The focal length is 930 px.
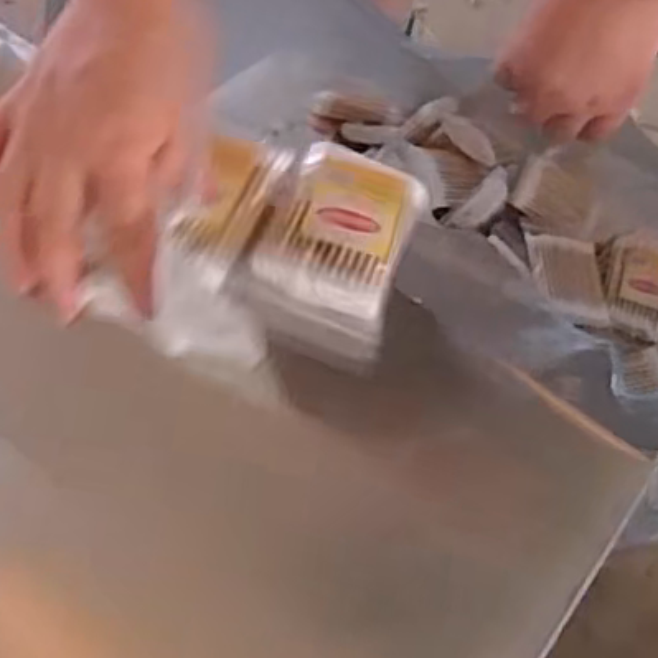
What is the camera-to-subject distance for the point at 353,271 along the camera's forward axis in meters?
0.401

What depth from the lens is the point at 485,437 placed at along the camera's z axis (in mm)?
410

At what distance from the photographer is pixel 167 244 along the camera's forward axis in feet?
1.269

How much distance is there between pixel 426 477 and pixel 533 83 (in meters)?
0.214

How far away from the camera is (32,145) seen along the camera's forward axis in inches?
14.95

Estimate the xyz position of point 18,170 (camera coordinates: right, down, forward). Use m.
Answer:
(-0.130, -0.067, 0.385)

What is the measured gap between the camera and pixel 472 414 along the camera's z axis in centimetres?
41.3

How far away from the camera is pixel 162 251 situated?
386 mm

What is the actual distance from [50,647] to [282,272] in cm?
42.3

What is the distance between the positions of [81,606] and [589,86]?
0.518 meters

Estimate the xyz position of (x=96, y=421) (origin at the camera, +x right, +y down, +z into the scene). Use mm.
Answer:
(-186, 72, 750)

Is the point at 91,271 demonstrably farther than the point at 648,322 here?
No

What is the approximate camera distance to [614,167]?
767 millimetres

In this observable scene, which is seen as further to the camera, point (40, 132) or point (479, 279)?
point (479, 279)

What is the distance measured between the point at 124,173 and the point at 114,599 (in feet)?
1.436

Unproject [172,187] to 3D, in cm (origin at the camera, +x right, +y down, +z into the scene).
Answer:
(-6.9, -6.3, 40.4)

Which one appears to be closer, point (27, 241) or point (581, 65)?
point (27, 241)

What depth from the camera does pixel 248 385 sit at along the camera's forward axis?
43.1cm

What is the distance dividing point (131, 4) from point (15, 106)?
74 millimetres

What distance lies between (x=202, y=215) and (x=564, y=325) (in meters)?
0.231

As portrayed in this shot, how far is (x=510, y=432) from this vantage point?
0.407 m

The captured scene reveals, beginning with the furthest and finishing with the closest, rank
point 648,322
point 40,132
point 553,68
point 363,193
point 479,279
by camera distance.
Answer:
point 648,322, point 479,279, point 553,68, point 363,193, point 40,132

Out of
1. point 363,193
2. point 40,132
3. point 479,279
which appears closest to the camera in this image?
point 40,132
